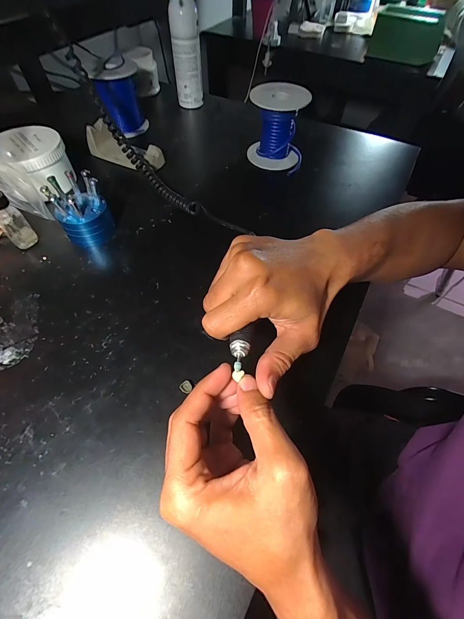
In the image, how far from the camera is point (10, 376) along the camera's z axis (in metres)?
0.27

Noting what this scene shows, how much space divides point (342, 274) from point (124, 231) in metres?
0.28

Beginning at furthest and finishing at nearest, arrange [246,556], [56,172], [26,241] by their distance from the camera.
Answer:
1. [56,172]
2. [26,241]
3. [246,556]

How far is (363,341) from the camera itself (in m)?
0.96

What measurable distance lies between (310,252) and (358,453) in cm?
36.9

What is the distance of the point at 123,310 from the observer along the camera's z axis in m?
0.31

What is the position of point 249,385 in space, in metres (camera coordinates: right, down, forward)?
(0.012, 0.051, 0.195)

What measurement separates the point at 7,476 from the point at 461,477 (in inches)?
16.17

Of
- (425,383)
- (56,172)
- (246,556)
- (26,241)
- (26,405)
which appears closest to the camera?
(246,556)

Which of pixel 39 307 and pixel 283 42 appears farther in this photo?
pixel 283 42

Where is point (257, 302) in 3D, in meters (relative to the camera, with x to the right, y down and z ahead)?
(0.018, -0.005, 0.202)

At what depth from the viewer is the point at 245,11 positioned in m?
0.92

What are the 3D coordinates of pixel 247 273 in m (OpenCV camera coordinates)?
(0.011, -0.026, 0.208)

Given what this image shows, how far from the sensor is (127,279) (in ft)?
1.09

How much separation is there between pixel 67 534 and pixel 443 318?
1.51 m

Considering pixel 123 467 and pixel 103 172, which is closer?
pixel 123 467

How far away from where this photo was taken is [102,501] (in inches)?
8.51

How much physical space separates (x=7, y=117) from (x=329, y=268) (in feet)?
2.31

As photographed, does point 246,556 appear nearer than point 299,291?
Yes

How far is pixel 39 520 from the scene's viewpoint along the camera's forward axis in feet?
0.69

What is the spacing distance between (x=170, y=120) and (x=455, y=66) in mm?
1072

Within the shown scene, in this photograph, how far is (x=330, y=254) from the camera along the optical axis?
0.801ft

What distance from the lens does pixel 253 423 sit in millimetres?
177
